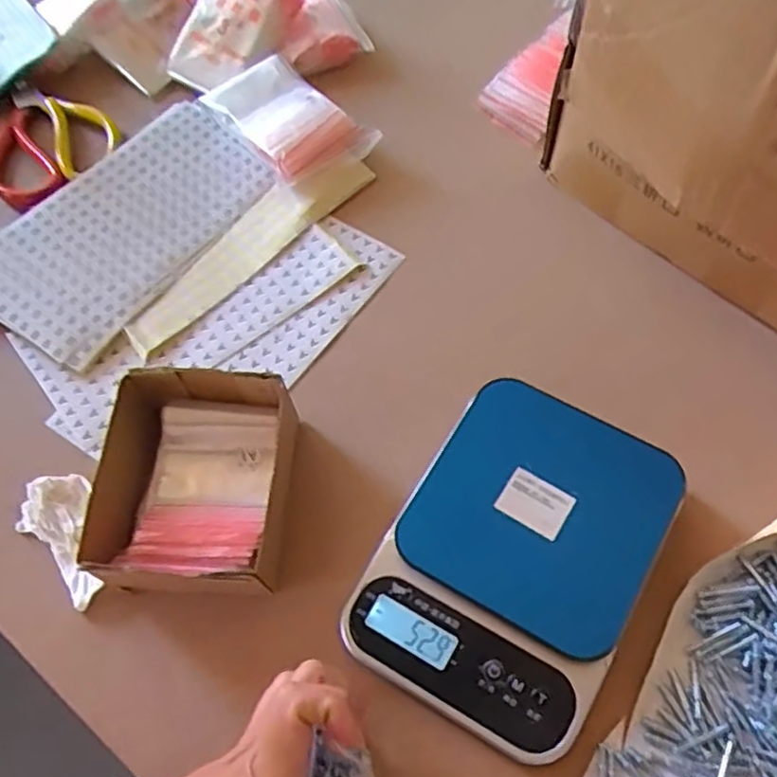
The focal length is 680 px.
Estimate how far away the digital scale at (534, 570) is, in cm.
40.4
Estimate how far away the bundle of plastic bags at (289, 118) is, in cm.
57.0
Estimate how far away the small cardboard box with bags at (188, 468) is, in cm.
42.4
